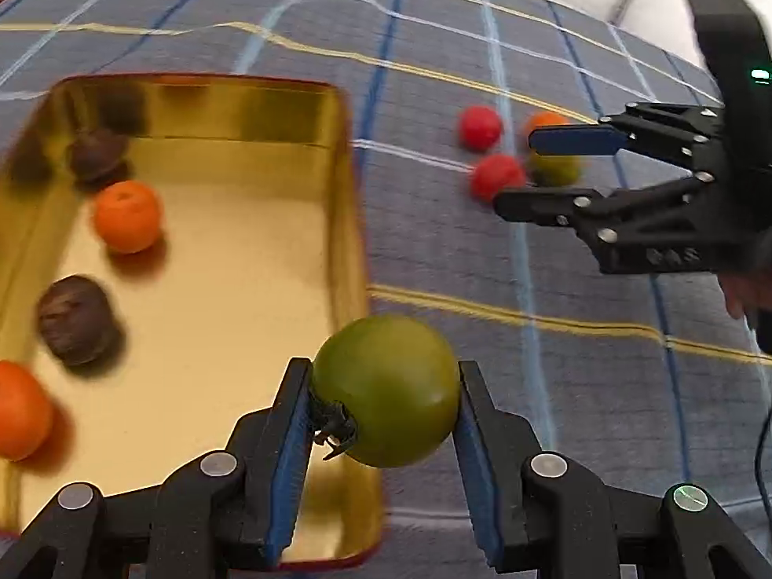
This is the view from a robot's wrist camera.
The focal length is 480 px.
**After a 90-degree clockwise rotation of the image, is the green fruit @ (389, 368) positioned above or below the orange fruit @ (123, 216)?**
below

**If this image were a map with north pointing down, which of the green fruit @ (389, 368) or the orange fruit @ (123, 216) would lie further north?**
the green fruit

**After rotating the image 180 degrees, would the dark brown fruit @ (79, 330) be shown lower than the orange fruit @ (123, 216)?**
no

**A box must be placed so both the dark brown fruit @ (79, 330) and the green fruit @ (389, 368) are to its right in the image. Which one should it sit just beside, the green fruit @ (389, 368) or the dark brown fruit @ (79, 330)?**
the dark brown fruit

